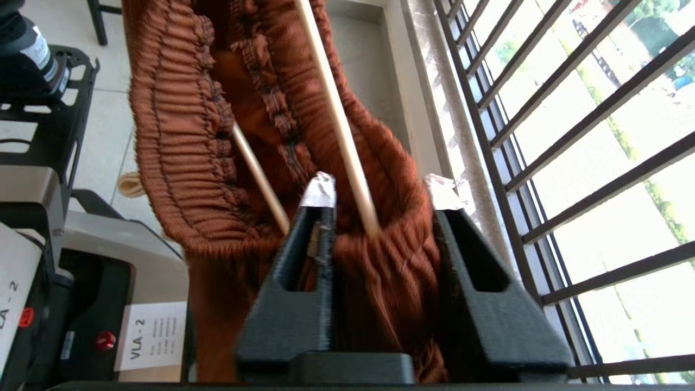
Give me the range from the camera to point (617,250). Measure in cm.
60.2

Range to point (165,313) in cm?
59.8

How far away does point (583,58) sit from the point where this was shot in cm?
67.1

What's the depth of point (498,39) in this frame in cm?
90.7

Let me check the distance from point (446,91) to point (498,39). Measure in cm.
18.5

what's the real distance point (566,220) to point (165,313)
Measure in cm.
74.1

